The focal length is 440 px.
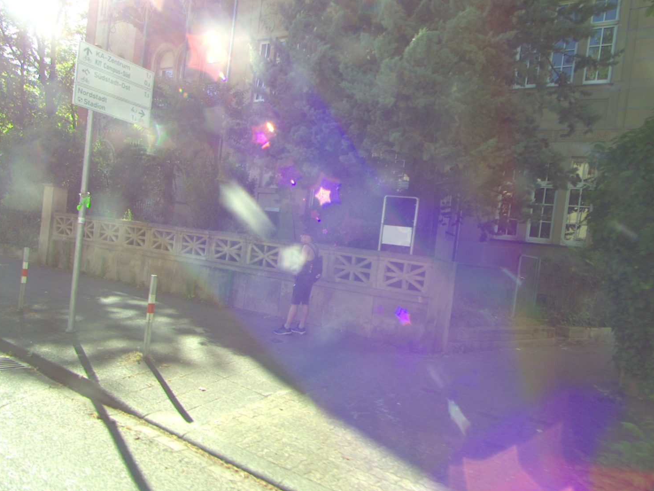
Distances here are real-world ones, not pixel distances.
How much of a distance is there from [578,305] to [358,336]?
18.7 feet

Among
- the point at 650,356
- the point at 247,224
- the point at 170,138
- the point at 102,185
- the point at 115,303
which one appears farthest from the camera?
the point at 102,185

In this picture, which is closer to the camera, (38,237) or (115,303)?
(115,303)

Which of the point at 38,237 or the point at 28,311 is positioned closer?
the point at 28,311

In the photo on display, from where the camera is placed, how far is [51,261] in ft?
37.7

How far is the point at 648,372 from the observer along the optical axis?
198 inches

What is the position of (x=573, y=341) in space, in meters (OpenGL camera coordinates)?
(5.16, -1.94, -8.87)

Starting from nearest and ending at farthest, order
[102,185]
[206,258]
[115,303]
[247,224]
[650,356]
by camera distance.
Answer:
[650,356]
[115,303]
[206,258]
[247,224]
[102,185]

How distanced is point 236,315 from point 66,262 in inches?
232

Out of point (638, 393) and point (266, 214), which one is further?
point (266, 214)

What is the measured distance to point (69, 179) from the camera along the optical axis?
502 inches

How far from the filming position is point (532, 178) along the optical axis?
25.2ft

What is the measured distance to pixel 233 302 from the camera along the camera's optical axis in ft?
27.9

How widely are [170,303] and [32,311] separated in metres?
2.27

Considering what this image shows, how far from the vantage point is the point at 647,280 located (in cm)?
486

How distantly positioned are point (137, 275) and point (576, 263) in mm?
9648

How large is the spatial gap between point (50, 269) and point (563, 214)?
13.2 m

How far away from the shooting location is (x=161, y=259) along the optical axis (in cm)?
960

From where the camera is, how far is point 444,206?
33.7ft

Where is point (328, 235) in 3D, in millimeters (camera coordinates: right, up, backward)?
(35, 237, -10568)

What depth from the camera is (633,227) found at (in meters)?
4.92

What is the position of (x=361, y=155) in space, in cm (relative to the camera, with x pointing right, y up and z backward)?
(44, 107, -546)

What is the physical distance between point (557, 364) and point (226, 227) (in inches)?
308
